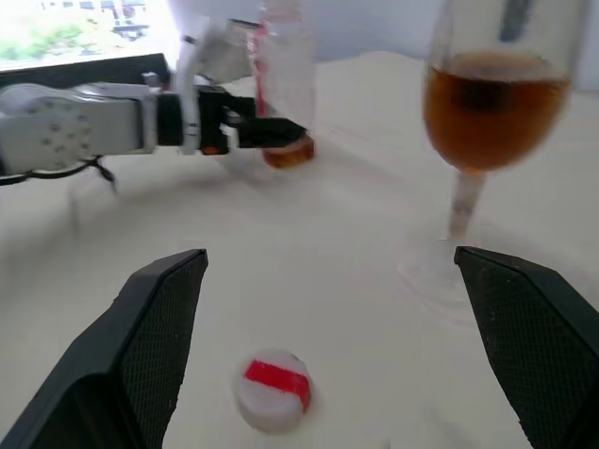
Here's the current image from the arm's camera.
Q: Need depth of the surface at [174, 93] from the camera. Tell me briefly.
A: About 0.320m from the camera.
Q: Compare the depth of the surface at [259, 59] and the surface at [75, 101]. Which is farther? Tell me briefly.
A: The surface at [259, 59].
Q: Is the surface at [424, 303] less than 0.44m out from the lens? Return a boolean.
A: true
